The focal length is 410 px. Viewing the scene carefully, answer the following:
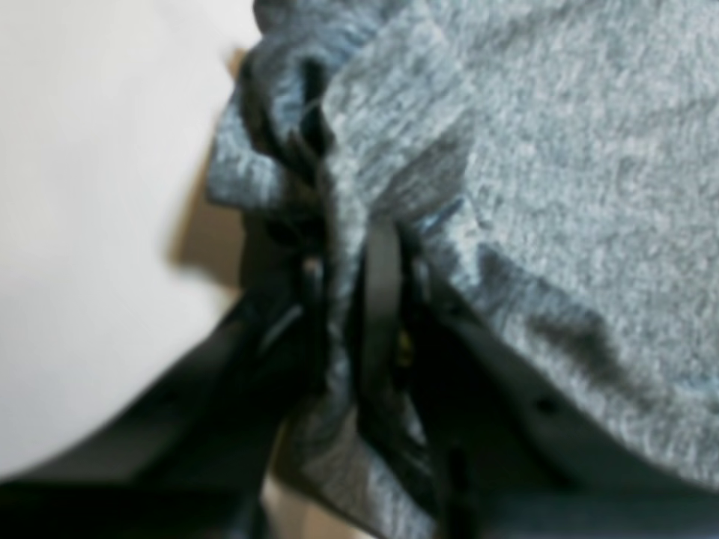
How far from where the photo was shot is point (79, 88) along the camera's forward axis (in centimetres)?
11.4

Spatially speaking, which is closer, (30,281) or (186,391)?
(186,391)

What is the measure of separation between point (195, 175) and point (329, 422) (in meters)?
0.076

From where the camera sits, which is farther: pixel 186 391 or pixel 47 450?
pixel 47 450

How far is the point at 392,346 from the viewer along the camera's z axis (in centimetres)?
9.8

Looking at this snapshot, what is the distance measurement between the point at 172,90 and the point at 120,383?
8.2 cm

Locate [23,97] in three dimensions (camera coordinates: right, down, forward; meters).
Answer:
(-0.094, -0.048, 0.111)

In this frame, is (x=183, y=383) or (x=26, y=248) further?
(x=26, y=248)

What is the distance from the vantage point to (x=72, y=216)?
0.107 m

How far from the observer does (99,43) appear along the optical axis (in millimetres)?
117

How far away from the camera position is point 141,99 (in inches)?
4.53

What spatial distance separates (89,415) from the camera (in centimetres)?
9.9

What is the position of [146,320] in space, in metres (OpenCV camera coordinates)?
(-0.055, 0.013, 0.105)

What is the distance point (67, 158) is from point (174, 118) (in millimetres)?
30

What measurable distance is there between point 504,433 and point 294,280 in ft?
0.179

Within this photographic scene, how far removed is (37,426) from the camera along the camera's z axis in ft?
0.318

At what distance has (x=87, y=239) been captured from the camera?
10.6cm

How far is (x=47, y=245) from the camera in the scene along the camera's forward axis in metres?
0.105

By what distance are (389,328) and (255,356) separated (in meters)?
0.035

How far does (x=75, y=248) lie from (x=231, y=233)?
1.60 inches

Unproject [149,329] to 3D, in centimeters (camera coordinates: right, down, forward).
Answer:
(-5.4, 1.6, 10.4)
